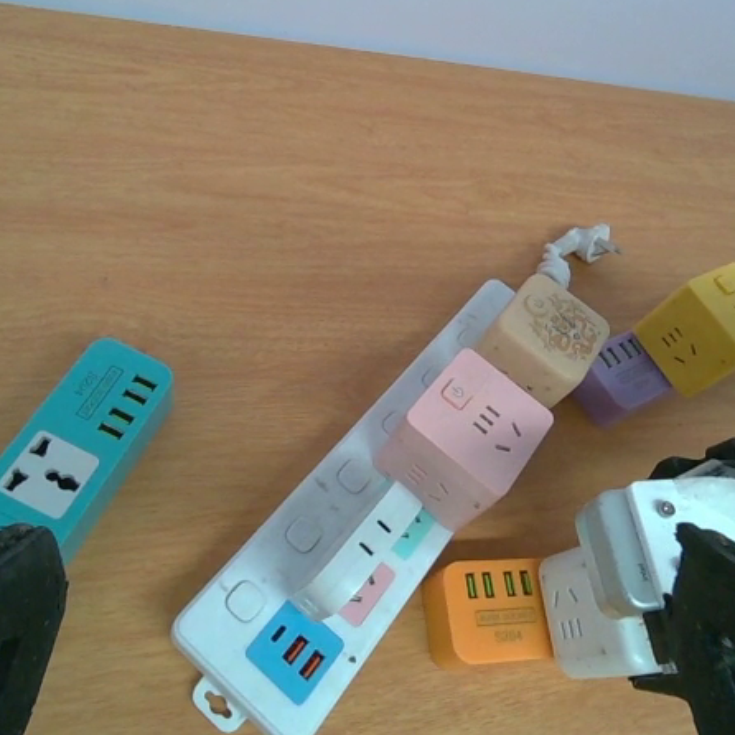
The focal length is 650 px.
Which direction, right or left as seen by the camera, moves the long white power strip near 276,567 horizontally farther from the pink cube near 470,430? Left.
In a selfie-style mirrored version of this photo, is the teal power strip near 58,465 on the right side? Yes.
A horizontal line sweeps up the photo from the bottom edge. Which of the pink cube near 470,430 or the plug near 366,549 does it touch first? The plug.
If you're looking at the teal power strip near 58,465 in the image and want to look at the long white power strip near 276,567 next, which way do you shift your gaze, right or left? Right.
